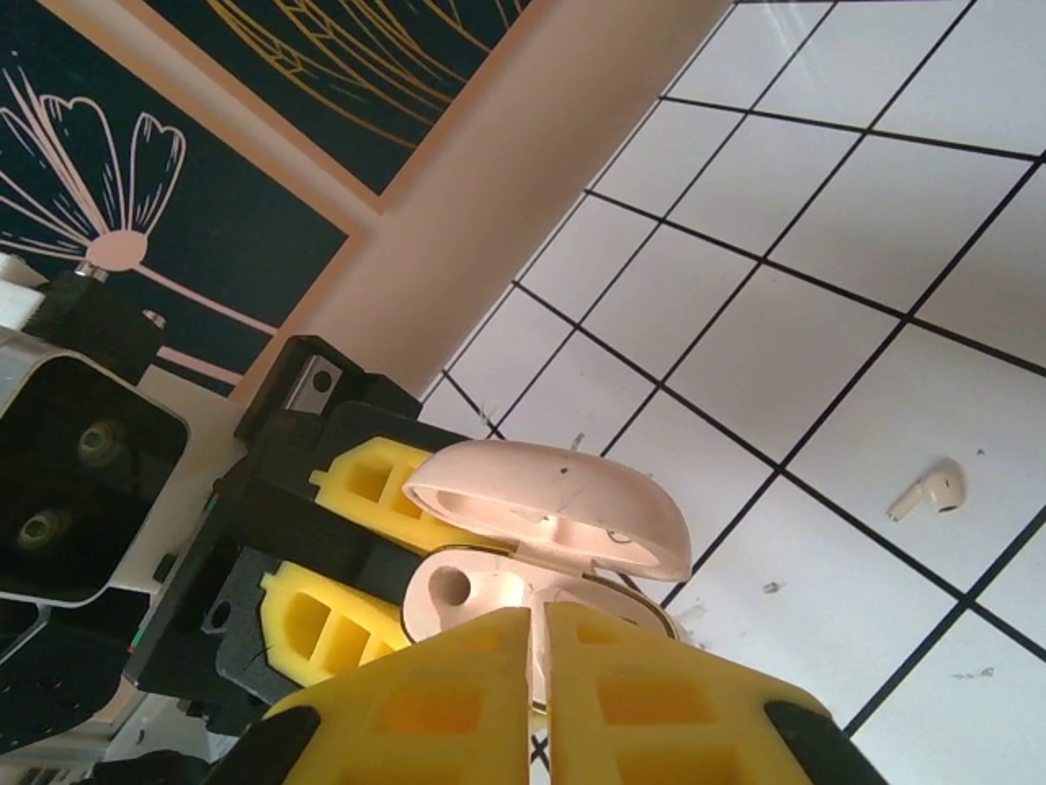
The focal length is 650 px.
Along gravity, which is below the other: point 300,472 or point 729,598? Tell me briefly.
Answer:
Of point 300,472 and point 729,598, point 729,598 is lower.
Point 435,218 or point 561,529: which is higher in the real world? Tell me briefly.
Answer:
Of point 435,218 and point 561,529, point 561,529 is higher.
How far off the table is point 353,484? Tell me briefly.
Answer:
Point 353,484 is 23.8 centimetres above the table.
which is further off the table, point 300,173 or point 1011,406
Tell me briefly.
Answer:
Of point 300,173 and point 1011,406, point 300,173 is higher.
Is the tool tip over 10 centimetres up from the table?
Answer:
yes
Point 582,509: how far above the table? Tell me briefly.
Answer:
Measured up from the table, point 582,509 is at 24.0 centimetres.
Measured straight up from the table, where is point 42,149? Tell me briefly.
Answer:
Relative to the table, the height of point 42,149 is 31.6 centimetres.
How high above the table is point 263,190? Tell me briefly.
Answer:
Relative to the table, the height of point 263,190 is 18.8 centimetres.
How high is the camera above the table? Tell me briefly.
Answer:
The camera is 31.7 centimetres above the table.
